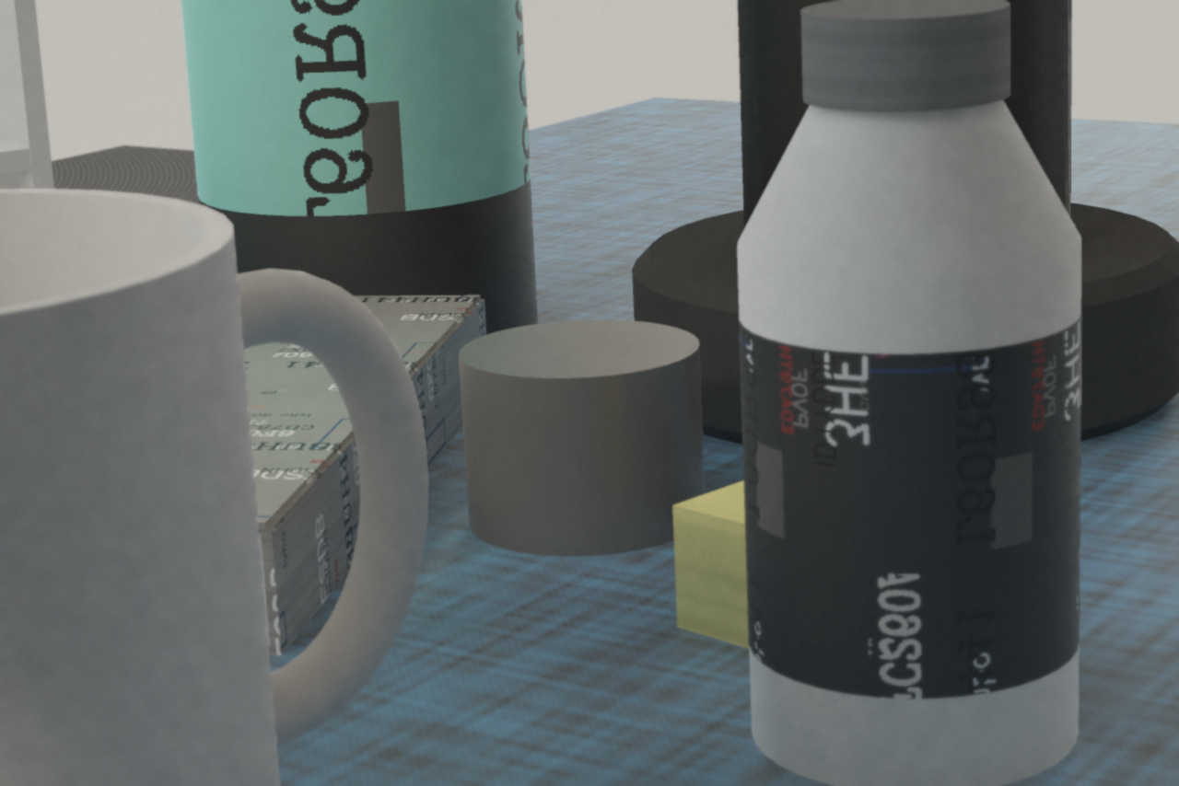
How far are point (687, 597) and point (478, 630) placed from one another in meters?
0.04

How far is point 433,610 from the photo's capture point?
0.45 m

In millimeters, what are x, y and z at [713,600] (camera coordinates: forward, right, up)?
(423, 21, -36)

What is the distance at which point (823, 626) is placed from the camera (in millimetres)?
358

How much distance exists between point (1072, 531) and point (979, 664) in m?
0.03

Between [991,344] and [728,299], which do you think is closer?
[991,344]

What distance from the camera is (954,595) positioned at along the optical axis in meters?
0.35

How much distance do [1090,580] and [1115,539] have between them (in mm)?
24

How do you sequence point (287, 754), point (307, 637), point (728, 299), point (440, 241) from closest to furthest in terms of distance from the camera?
1. point (287, 754)
2. point (307, 637)
3. point (728, 299)
4. point (440, 241)

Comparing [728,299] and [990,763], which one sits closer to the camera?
[990,763]

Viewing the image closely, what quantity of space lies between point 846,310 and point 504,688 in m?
0.10

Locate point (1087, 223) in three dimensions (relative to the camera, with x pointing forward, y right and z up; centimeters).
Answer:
(58.5, 11.8, 4.0)

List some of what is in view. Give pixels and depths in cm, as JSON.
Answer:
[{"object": "cylinder", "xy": [580, 435], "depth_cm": 46.5}]

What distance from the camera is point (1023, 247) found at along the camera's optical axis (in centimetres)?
34.4

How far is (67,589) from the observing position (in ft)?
0.87

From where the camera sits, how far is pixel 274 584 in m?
0.42

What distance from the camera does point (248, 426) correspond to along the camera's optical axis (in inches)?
11.74

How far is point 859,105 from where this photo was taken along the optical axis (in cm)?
34.6
